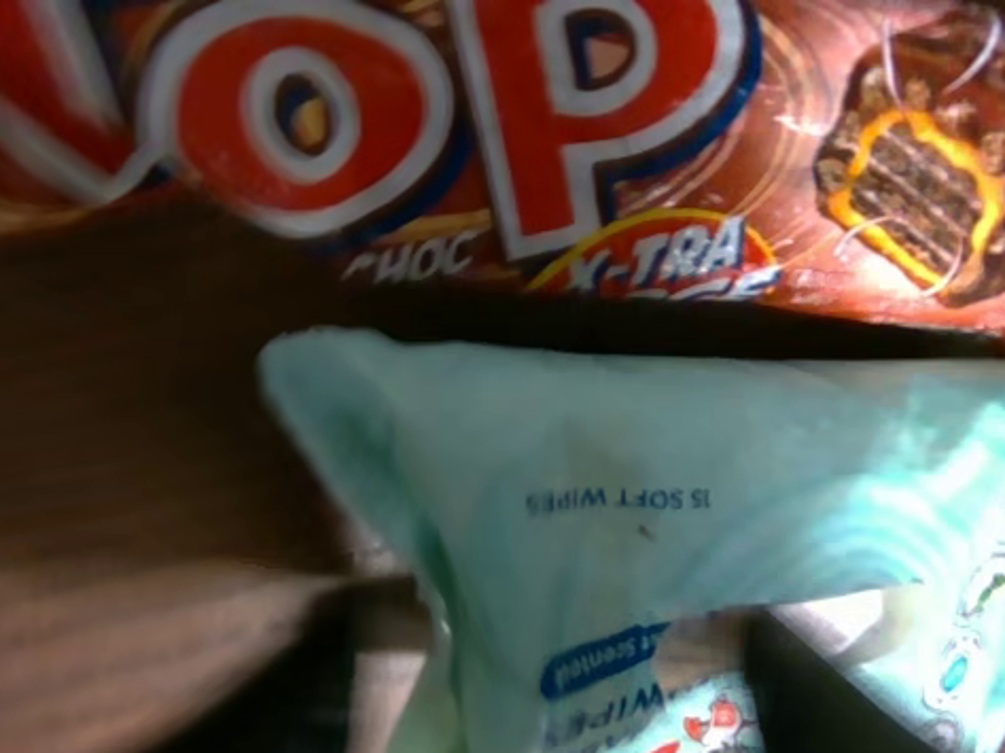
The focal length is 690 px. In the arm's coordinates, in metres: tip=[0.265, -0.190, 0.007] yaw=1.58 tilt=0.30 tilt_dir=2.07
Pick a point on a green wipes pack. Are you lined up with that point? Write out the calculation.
Green wipes pack: pixel (609, 497)
Spot straight below the gripper: (539, 626)
Offset right in the image ≈ 0.003 m
Offset up in the image ≈ 0.027 m
Image right, in the arm's axes = (cos(yaw), sin(yaw)) = (cos(1.58), sin(1.58)) = (-0.009, 1.000)
Image up, in the arm's axes = (-sin(yaw), cos(yaw)) = (-1.000, -0.009)
Move = offset right × image right + offset up × image up = 0.003 × (-0.009, 1.000) + 0.027 × (-1.000, -0.009) = (-0.027, 0.003) m
Goal = tip + move = (0.265, -0.190) + (-0.027, 0.003) = (0.238, -0.187) m
Length of the move = √((-0.027)² + 0.003²) = 0.027 m
Lined up (within 0.02 m)? 0.027 ≥ 0.02, so no
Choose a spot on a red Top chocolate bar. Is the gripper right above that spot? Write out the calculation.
Red Top chocolate bar: pixel (830, 158)
Spot straight below the gripper: (539, 626)
Offset right in the image ≈ 0.035 m
Offset up in the image ≈ 0.062 m
Image right, in the arm's axes = (cos(yaw), sin(yaw)) = (cos(1.58), sin(1.58)) = (-0.009, 1.000)
Image up, in the arm's axes = (-sin(yaw), cos(yaw)) = (-1.000, -0.009)
Move = offset right × image right + offset up × image up = 0.035 × (-0.009, 1.000) + 0.062 × (-1.000, -0.009) = (-0.062, 0.034) m
Goal = tip + move = (0.265, -0.190) + (-0.062, 0.034) = (0.203, -0.156) m
Length of the move = √((-0.062)² + 0.034²) = 0.071 m
Lined up (within 0.02 m)? 0.071 ≥ 0.02, so no
